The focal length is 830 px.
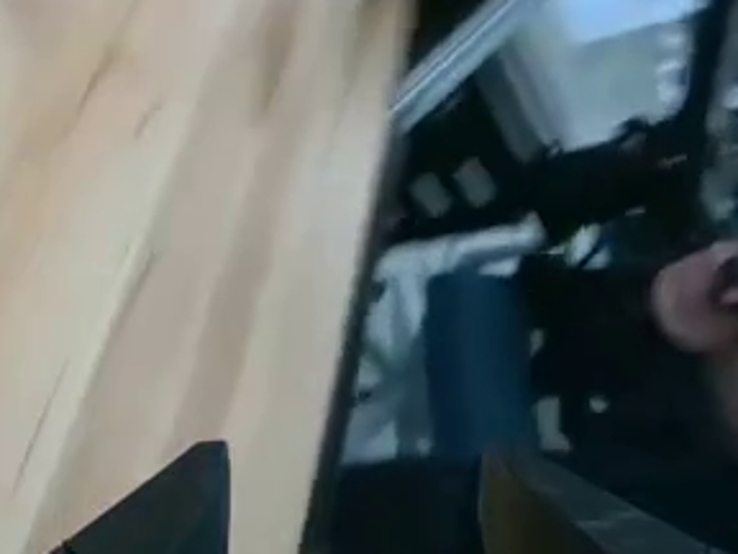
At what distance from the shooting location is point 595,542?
7.6 centimetres

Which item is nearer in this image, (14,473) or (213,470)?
(213,470)

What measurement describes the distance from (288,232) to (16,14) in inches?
6.42

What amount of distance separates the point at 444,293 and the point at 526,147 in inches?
40.92

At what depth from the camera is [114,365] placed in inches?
11.11

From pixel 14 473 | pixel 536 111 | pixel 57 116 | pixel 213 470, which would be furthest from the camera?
pixel 536 111

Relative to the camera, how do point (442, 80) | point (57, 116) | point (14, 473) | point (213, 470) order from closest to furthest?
point (213, 470) → point (14, 473) → point (57, 116) → point (442, 80)

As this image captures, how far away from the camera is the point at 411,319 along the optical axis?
1.762m

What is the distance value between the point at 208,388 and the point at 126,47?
136mm

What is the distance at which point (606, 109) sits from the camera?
712 millimetres

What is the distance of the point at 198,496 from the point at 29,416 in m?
0.188

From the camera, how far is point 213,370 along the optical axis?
33.1cm

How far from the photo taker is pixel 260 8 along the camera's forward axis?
1.330 feet

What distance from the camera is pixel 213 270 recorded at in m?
0.342

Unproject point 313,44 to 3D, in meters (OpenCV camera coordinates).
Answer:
(-0.031, -0.122, 0.447)

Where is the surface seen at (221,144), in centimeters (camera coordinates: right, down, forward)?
(-6.5, -5.7, 36.0)

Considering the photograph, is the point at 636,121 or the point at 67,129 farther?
the point at 636,121

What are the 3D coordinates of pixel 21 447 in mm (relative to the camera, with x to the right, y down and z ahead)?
(-107, 52, 242)

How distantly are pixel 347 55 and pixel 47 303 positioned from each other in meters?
0.274

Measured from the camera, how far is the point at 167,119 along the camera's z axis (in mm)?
330

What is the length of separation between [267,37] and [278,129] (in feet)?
0.152

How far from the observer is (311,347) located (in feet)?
1.300
